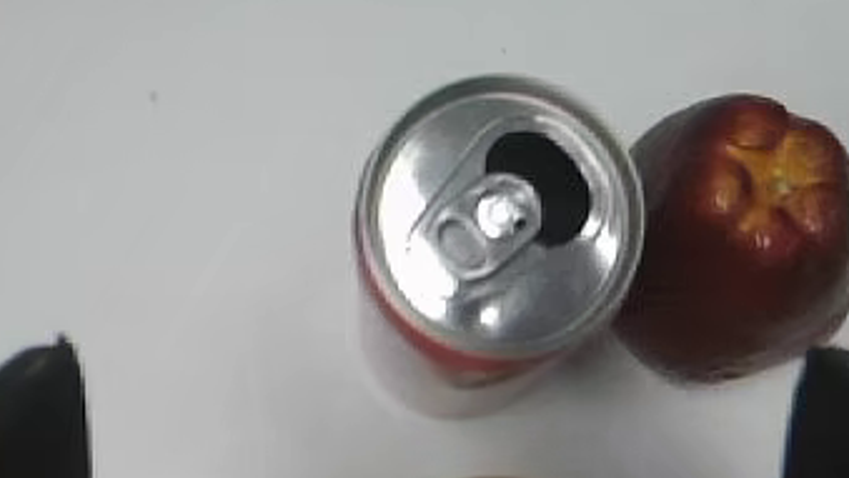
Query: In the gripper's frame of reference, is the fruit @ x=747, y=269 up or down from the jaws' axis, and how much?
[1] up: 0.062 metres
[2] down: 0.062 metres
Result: [2] down: 0.062 metres
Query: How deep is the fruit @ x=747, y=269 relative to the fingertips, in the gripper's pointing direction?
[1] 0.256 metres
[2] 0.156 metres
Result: [2] 0.156 metres
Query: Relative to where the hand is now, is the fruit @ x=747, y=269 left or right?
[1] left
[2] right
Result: [2] right
